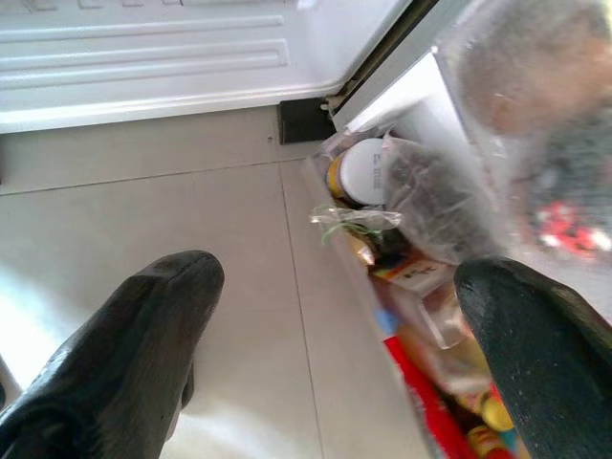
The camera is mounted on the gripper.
Query: is the point at (36, 61) closer than 100 cm to the camera
A: No B: Yes
Result: B
Query: So how far away from us is the point at (14, 42) in this picture?
A: 19 cm B: 47 cm C: 74 cm D: 30 cm
Result: B
Query: How distant is the point at (119, 203) from the point at (12, 124)?
A: 98 cm B: 30 cm C: 17 cm D: 54 cm
Result: C
Query: At what distance from the camera does the point at (195, 110) appear?
A: 59 cm B: 122 cm
Result: A
Query: distance between the point at (14, 42) and the point at (36, 61) in cm? Roughly is fine.
Result: 3 cm
Query: Distance of the point at (195, 110) relative to the point at (174, 120)?
A: 4 cm B: 7 cm
Result: A
Query: Camera-to-point at (12, 124) range?
A: 37 cm B: 52 cm
Result: B
Query: Where along the depth axis is the point at (119, 203), counting from the camera?
A: 88 cm B: 59 cm
Result: B
